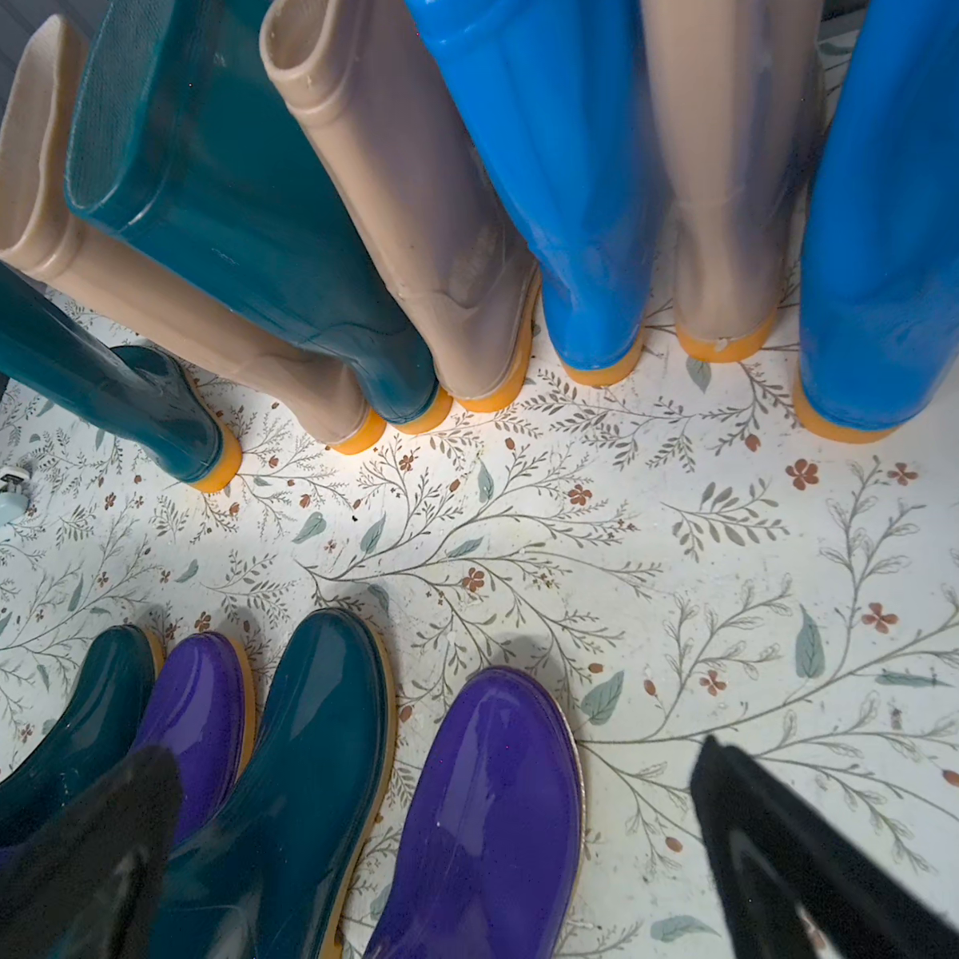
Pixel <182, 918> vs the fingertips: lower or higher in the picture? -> Lower.
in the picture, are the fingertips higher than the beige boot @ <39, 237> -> No.
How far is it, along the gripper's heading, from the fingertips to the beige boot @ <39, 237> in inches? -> 6.6 inches.
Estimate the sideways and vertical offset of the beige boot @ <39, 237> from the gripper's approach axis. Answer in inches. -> 6.5 inches left, 2.7 inches up.
